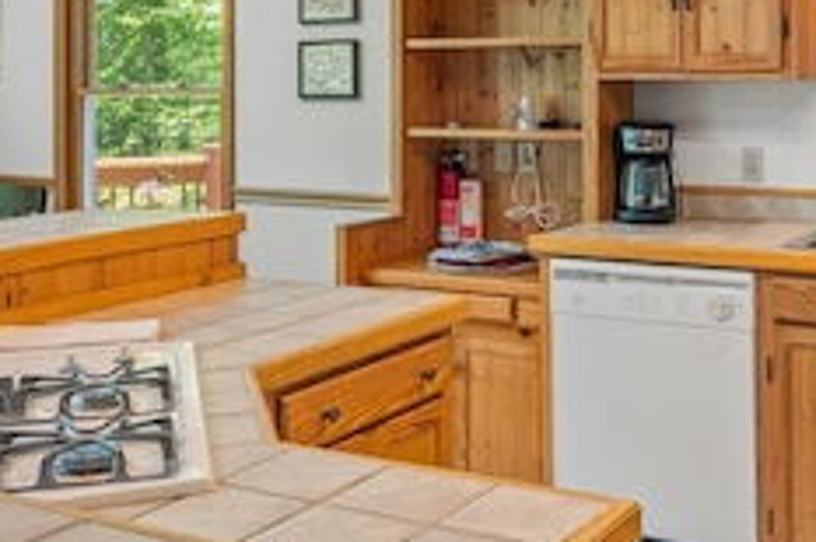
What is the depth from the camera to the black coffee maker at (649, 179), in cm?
400.8
